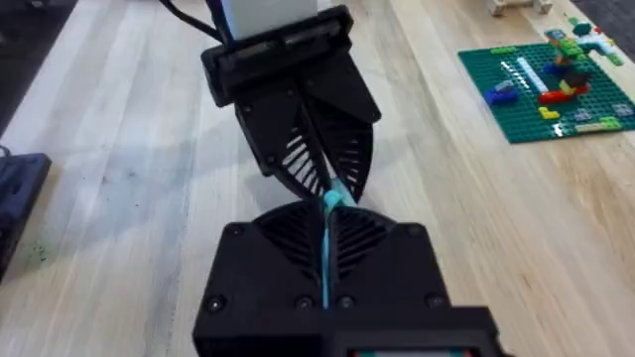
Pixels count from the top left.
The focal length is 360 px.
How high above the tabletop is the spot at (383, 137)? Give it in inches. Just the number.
0

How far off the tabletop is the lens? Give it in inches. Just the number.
11

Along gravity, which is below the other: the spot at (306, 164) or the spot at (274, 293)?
spot at (306, 164)

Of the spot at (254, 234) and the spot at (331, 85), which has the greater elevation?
spot at (254, 234)

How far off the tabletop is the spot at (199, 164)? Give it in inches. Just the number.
0

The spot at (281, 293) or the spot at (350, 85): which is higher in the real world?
spot at (281, 293)

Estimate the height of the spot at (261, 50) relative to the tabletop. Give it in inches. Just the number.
6

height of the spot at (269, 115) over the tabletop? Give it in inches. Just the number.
5

